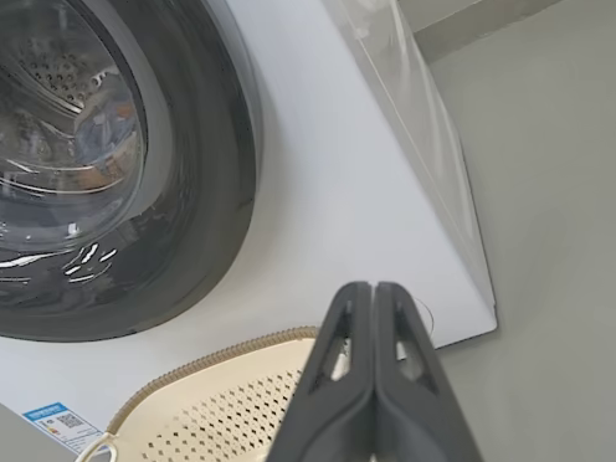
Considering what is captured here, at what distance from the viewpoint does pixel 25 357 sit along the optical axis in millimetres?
670

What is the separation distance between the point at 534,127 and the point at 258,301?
47.3 cm

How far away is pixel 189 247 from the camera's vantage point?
48.5 cm

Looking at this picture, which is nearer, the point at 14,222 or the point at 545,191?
the point at 14,222

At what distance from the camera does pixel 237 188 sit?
0.446 metres

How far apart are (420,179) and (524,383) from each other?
0.208 meters

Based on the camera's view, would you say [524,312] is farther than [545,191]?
No

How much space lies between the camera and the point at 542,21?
3.431ft

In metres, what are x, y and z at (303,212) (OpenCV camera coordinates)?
(-0.003, -0.015, 0.519)

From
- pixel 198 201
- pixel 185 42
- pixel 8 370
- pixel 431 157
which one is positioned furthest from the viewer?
pixel 8 370

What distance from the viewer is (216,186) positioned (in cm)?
44.1

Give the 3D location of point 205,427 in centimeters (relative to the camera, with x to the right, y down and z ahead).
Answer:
(-10.5, 20.5, 65.8)

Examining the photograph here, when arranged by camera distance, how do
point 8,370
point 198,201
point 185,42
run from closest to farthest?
point 185,42 < point 198,201 < point 8,370

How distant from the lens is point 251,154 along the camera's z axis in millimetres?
434

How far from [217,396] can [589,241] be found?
1.357 ft

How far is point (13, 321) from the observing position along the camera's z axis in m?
0.589

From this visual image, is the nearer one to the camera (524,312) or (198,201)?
(198,201)

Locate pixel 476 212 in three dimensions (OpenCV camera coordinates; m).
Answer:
(0.205, -0.021, 0.730)

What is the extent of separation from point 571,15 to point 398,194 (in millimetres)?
719

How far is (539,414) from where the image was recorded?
508 millimetres

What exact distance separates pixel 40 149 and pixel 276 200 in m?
0.249

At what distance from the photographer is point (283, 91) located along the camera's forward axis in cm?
45.0

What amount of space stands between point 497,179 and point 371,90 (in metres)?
0.389
